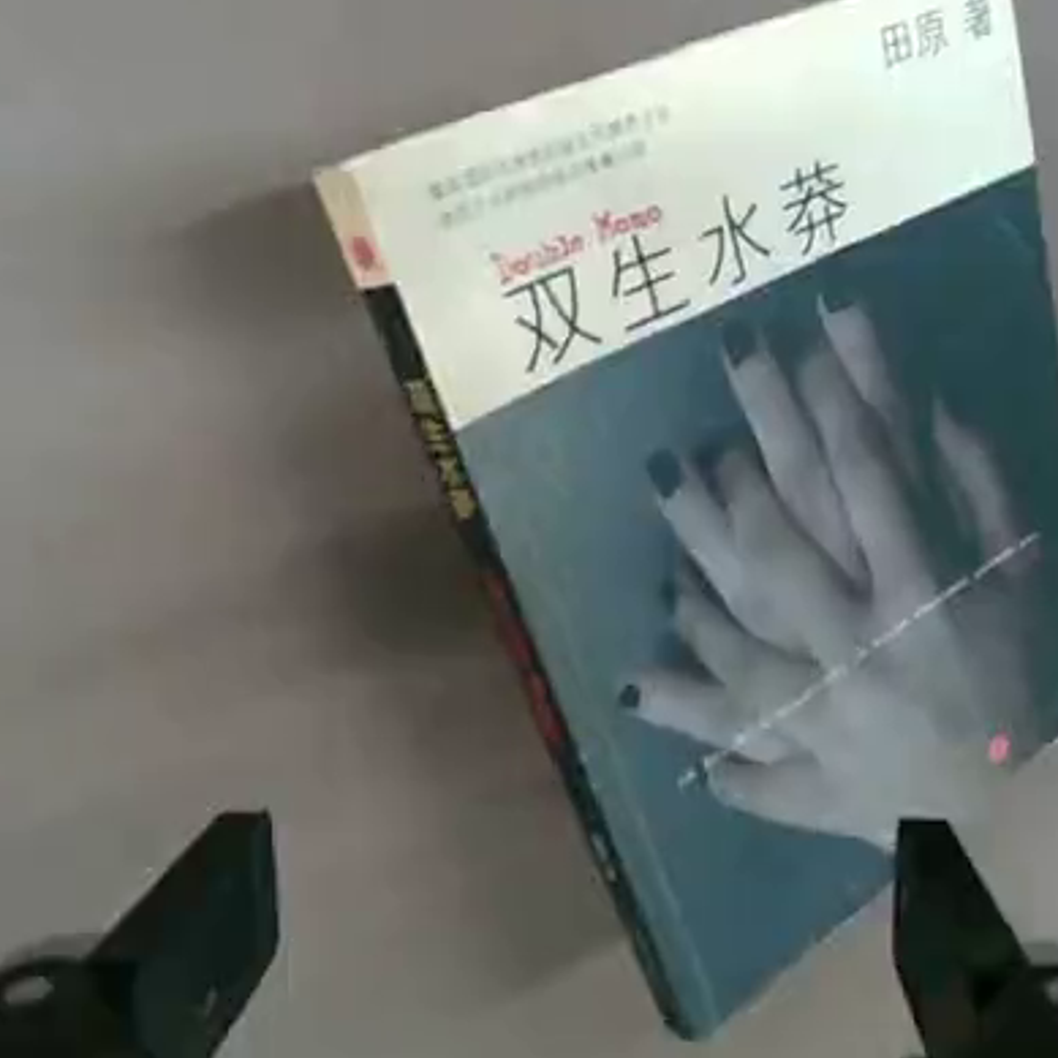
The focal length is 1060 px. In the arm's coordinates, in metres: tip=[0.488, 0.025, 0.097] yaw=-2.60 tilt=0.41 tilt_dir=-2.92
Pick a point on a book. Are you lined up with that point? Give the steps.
Book: at (738, 463)
Spot straight below the gripper: (452, 605)
Error right in the picture ≈ 0.057 m
Error up in the picture ≈ 0.035 m
Picture right, in the arm's axes = (cos(yaw), sin(yaw)) = (cos(-2.60), sin(-2.60)) = (-0.857, -0.516)
Picture up, in the arm's axes = (-sin(yaw), cos(yaw)) = (0.516, -0.857)
Move = error right * picture right + error up * picture up = 0.057 * (-0.857, -0.516) + 0.035 * (0.516, -0.857) = (-0.031, -0.059) m
Goal = tip + move = (0.488, 0.025) + (-0.031, -0.059) = (0.457, -0.034) m
Length of the move = sqrt((-0.031)^2 + (-0.059)^2) = 0.067 m
Lined up (within 0.02 m)? 0.067 >= 0.02, so no
